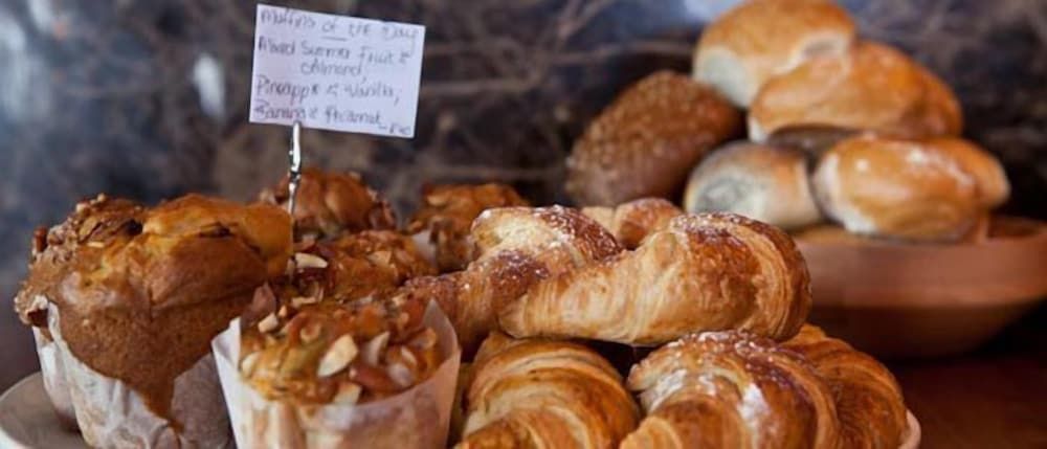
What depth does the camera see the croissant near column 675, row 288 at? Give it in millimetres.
About 717 millimeters from the camera.
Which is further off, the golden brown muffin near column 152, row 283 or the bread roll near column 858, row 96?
That's the bread roll.
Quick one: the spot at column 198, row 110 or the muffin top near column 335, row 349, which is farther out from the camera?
the spot at column 198, row 110
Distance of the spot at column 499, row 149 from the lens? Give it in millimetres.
The depth is 1283 millimeters.
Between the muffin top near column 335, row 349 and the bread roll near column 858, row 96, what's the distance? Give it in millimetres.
That's roughly 486 millimeters.
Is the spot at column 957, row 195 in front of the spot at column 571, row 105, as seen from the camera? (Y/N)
Y
